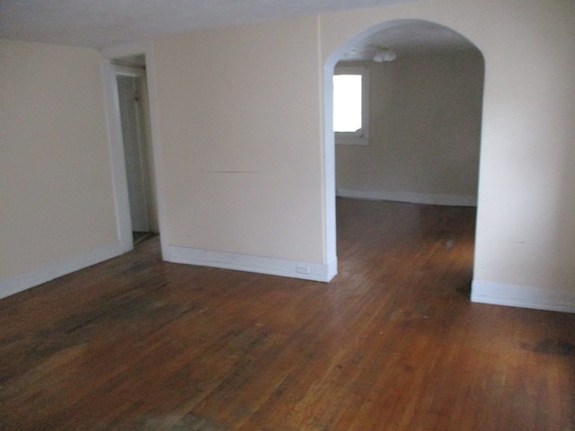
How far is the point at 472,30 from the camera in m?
3.25

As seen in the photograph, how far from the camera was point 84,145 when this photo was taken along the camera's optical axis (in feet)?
15.7

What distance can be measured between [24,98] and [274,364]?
3.34m

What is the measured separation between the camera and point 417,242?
532 centimetres

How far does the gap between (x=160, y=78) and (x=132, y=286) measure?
2.06 m

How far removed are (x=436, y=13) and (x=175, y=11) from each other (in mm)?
1887

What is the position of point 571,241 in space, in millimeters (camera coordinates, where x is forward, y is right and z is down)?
(3256, 2012, 188)

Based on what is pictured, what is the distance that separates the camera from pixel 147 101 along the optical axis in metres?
5.77

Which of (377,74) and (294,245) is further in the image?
(377,74)

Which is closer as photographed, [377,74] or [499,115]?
[499,115]

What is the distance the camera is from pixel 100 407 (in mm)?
2484

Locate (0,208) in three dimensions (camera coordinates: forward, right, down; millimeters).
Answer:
(4062, -2535, -60)

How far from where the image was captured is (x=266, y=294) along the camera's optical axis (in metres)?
3.93

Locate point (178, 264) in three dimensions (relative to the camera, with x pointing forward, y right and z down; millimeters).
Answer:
(4844, -1149, 516)

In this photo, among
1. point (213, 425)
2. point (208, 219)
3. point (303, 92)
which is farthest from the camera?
point (208, 219)

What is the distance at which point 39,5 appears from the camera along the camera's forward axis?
9.74 feet

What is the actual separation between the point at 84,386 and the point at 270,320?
4.35 ft

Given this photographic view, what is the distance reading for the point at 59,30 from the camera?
12.4 ft

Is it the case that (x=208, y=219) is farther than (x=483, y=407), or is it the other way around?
(x=208, y=219)

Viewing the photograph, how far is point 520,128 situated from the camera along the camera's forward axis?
10.7 feet

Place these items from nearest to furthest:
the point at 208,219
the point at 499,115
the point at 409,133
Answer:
the point at 499,115, the point at 208,219, the point at 409,133

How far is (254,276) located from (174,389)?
6.06 ft

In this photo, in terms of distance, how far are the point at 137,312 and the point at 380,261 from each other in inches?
94.2
